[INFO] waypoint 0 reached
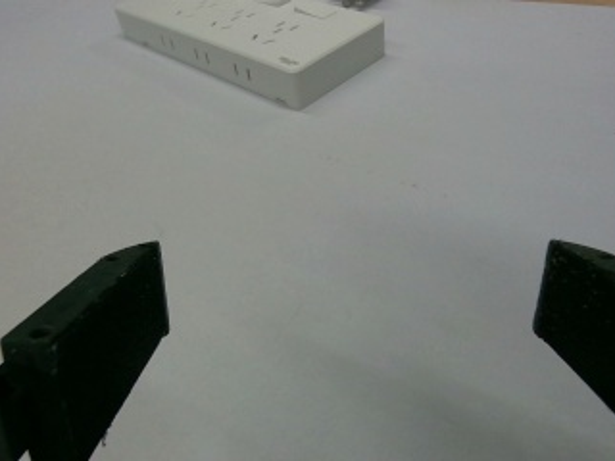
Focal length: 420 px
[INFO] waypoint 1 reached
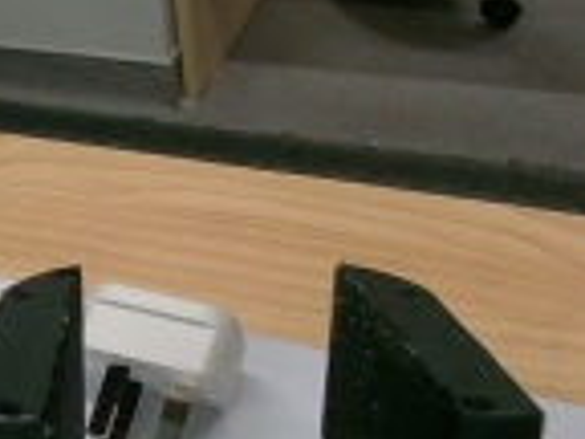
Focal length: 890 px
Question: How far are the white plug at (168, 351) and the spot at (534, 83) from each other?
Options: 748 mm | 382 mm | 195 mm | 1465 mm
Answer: 1465 mm

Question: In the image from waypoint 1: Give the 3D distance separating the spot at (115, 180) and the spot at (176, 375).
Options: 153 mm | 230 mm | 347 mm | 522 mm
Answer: 153 mm

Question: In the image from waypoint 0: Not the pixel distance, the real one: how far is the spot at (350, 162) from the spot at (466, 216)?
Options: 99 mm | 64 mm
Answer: 64 mm

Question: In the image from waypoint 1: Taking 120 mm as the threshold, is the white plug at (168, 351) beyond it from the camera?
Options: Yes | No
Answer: Yes

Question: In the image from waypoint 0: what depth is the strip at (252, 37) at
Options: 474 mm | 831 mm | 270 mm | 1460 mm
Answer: 270 mm

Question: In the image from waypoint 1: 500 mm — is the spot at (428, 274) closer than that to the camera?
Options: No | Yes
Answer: Yes

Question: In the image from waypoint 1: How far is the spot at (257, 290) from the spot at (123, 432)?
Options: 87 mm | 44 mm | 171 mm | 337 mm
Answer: 87 mm

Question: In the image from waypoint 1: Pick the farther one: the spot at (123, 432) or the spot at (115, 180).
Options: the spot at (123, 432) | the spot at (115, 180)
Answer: the spot at (115, 180)

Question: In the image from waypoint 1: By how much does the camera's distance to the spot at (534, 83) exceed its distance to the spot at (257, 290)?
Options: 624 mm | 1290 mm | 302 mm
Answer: 1290 mm

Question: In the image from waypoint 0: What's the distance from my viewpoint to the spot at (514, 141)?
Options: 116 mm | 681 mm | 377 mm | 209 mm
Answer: 209 mm

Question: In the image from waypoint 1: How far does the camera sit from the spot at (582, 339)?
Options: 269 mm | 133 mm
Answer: 269 mm

